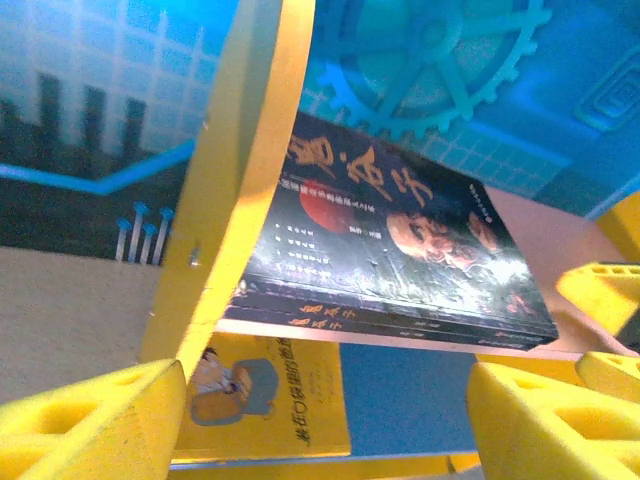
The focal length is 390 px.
Q: If you convert top-origin pixel y to y-up coordinates using y' = height - y, which has the smaller y', the yellow book @ (265, 399) or the dark portrait book @ (381, 237)?
A: the yellow book
B: the dark portrait book
A: A: the yellow book
Q: Shifting my gaze from the dark portrait book @ (381, 237) to the yellow book @ (265, 399) in this shot, do my eyes move left or right?
A: left
B: right
A: A: left
Q: Suppose one were moved onto the camera's line of sight to the other, both keeping their distances. Which of the yellow book @ (265, 399) or the dark portrait book @ (381, 237) would be blocked?
A: the yellow book
B: the dark portrait book
A: A: the yellow book
Q: Which side of the dark portrait book @ (381, 237) needs a block so the yellow book @ (265, 399) can't slide sideways into it, left or right, from the camera's view?
A: right
B: left
A: B: left
Q: Considering only the yellow book @ (265, 399) and the dark portrait book @ (381, 237), is the dark portrait book @ (381, 237) in the background or the foreground?
A: the background
B: the foreground
A: B: the foreground
